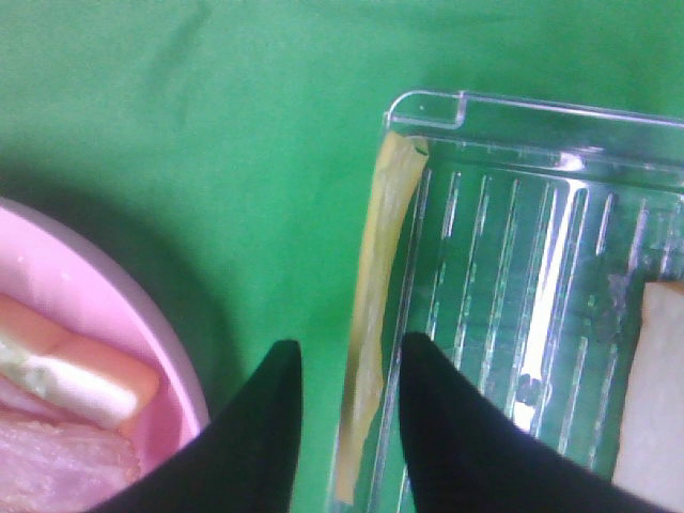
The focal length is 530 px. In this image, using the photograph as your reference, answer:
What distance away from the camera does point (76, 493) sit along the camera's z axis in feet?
0.597

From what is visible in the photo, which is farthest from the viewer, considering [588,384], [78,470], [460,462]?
[588,384]

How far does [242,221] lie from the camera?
0.204 m

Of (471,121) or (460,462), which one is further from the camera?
(471,121)

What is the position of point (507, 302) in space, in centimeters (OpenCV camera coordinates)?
(6.2, 2.5, 20.1)

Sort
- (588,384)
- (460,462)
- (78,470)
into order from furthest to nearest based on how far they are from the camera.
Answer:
1. (588,384)
2. (78,470)
3. (460,462)

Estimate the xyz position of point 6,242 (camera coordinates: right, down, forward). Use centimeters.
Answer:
(-12.6, 0.2, 20.2)

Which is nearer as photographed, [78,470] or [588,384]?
[78,470]

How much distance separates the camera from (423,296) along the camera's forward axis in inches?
8.01

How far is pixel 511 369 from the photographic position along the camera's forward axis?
20.3cm

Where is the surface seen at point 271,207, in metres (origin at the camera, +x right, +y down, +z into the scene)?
(-0.027, -0.011, 0.203)

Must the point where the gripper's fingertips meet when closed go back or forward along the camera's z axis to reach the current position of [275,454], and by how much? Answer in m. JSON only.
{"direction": "back", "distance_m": 0.039}

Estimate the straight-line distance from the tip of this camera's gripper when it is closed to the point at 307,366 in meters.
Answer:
0.092

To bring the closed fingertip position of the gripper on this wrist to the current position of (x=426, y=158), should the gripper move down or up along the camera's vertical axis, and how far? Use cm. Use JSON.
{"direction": "up", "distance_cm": 6.0}

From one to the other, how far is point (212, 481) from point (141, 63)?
0.172 metres

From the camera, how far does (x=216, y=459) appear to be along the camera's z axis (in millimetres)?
73

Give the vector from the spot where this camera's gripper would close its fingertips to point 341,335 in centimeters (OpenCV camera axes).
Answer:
(0.0, 0.7, 8.7)

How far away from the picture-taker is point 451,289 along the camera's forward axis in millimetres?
203

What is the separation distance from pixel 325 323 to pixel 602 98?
0.130 m

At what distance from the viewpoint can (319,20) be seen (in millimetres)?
194

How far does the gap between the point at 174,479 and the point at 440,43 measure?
6.64 inches

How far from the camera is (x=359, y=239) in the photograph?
20.1cm

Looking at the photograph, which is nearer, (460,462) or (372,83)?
(460,462)

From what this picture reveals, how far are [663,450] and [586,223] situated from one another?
77 millimetres

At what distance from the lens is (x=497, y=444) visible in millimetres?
76

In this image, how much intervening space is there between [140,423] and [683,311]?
189 millimetres

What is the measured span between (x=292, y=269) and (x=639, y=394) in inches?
5.05
